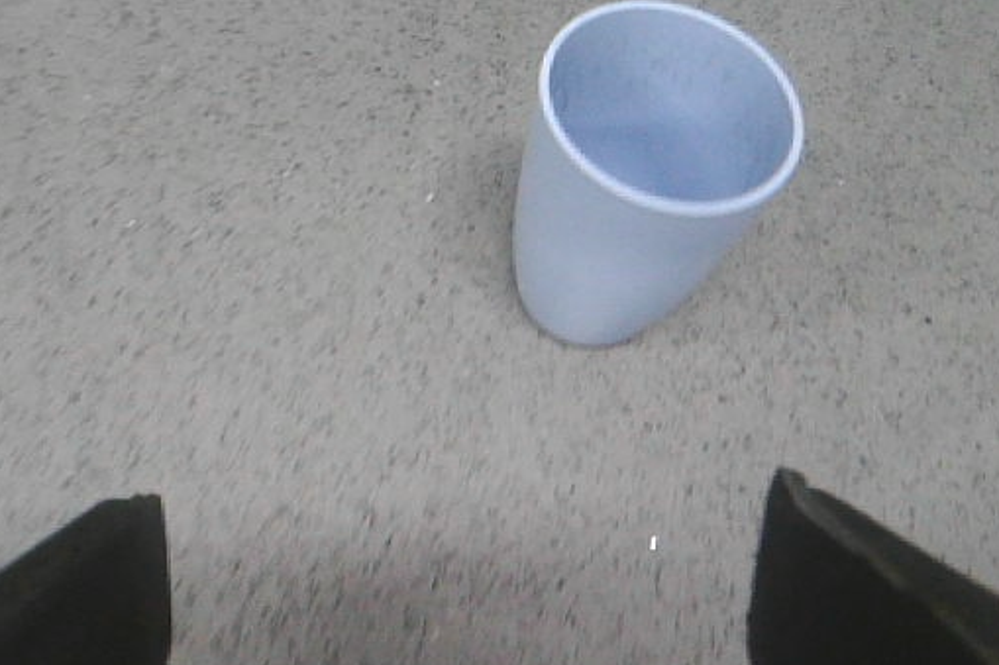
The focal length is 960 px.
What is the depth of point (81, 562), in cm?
8.9
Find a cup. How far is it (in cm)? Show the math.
Position in the image: (666, 134)
Edges: (626, 337), (690, 8)
Span in pixels = √((690 - 626)² + (337 - 8)²) = 335 px
Real span ≈ 11.1 cm
Distance from the camera = focal length · real span / span in pixels = 960 · 11.1 / 335 = 31.8 cm
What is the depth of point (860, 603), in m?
0.09
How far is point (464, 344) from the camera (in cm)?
35.2
